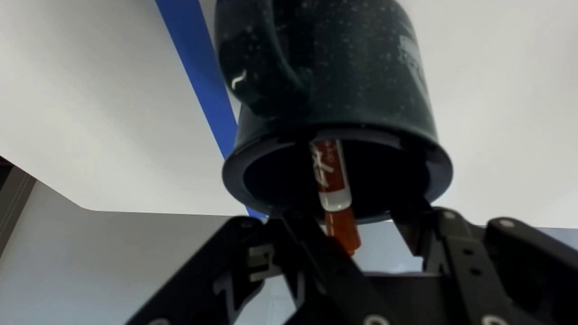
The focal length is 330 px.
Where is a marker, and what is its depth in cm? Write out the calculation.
Location: (333, 180)
Edge pixels: (320, 201), (351, 195)
Size in the image = sqrt((351 - 320)^2 + (201 - 195)^2) = 32 px
Actual size: about 1.6 cm
Depth = focal length * actual size / size in the image = 330 * 1.6 / 32 = 16.5 cm
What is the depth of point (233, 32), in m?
0.110
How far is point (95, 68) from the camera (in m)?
0.224
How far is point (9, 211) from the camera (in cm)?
126.2
